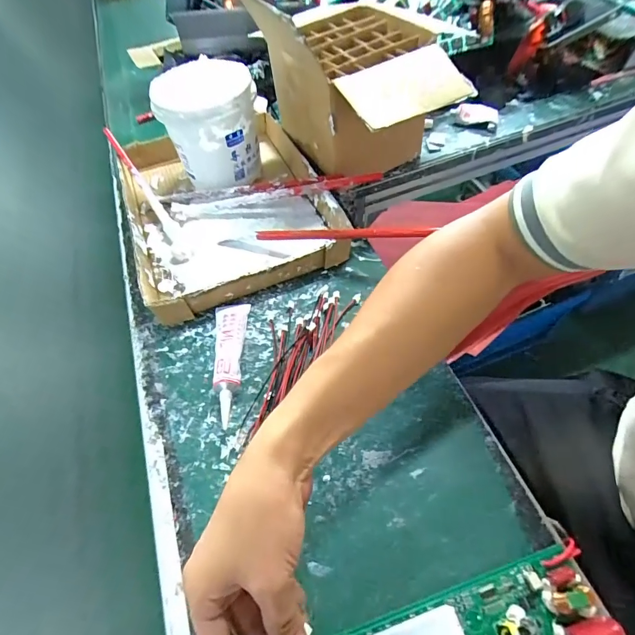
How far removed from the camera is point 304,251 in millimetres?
449

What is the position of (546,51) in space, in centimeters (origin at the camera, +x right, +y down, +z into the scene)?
(33.1, -38.3, 55.7)

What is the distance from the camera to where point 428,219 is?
1.07m

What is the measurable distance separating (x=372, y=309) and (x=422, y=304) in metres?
0.04

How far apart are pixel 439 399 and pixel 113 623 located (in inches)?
47.11

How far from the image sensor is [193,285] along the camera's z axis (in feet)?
1.48

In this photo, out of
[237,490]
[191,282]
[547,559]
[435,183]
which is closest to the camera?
[237,490]

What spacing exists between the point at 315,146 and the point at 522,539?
47.4 cm

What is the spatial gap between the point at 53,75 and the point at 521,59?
1.35 m

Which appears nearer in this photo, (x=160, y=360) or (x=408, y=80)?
(x=160, y=360)

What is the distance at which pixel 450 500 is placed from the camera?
1.007ft

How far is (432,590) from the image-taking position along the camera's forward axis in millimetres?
272

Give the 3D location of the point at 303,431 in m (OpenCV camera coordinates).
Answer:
(-0.009, 0.071, 0.238)

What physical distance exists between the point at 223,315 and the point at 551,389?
44.7 centimetres

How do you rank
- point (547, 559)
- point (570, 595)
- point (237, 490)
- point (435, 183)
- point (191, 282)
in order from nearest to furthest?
point (237, 490), point (570, 595), point (547, 559), point (191, 282), point (435, 183)

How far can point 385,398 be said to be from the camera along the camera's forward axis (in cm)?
28.0

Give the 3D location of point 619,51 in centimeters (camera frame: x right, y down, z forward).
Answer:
(46.8, -41.3, 59.9)

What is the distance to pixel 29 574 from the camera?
3.299 ft

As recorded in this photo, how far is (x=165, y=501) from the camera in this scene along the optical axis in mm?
322

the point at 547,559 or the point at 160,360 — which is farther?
the point at 160,360

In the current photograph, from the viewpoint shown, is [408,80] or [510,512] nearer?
[510,512]

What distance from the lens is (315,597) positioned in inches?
10.91

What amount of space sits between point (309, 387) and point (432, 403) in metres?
0.15
